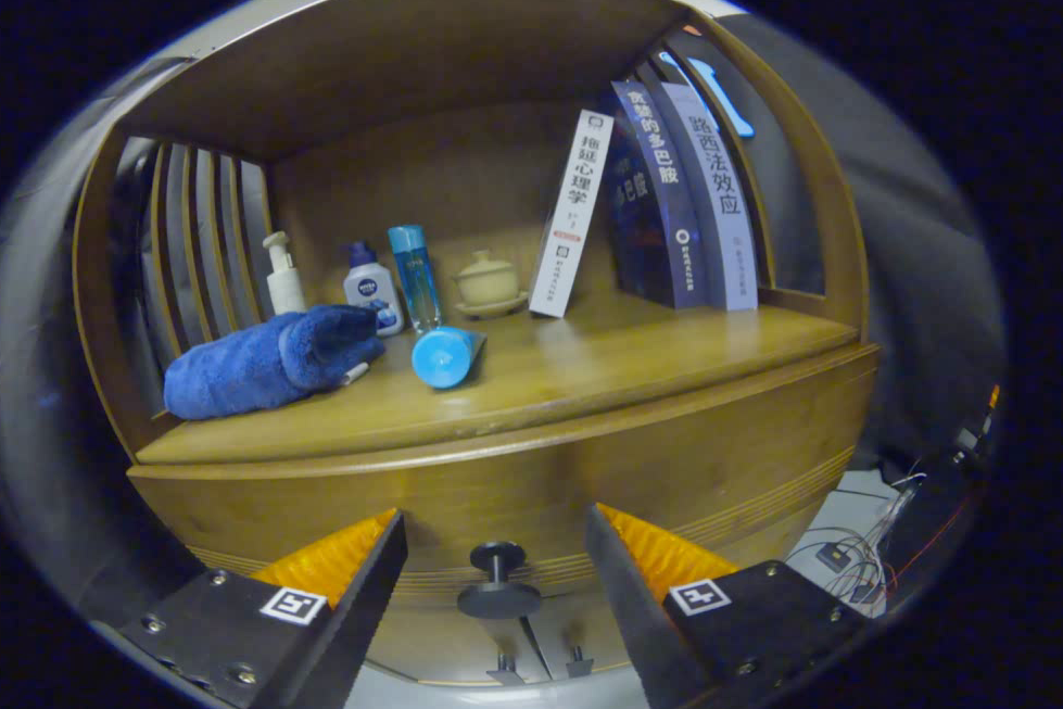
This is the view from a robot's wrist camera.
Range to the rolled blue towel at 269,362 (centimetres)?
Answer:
19 cm
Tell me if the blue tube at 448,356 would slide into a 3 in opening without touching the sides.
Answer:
yep
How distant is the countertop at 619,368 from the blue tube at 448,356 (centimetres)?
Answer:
9 cm
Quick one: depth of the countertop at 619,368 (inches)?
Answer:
7 in
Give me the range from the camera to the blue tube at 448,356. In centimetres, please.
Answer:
18 cm
